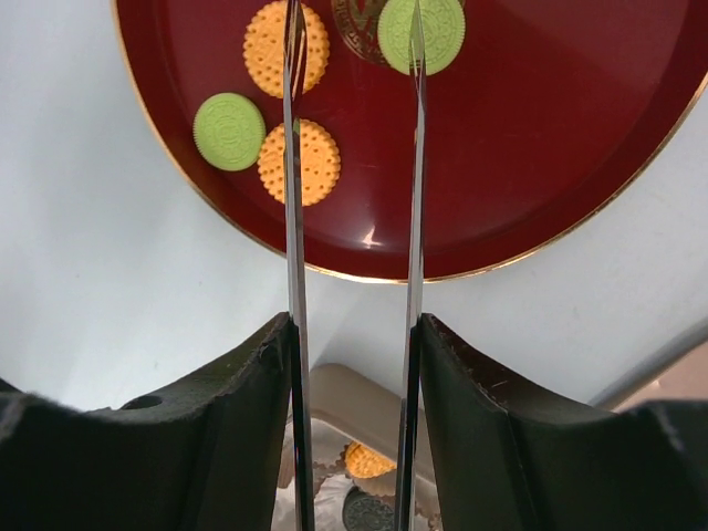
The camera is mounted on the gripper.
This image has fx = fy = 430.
Prompt: A person stands in front of the camera, facing it. Which of their hands, right or left, is nearer to the red plate @ (561, 94)?
Response: Left.

Prompt: A scanner reads this picture one horizontal line at a time, beginning with the bottom line. Which of the orange cookie @ (263, 44) or the green cookie @ (229, 126) does it reach first?
Response: The green cookie.

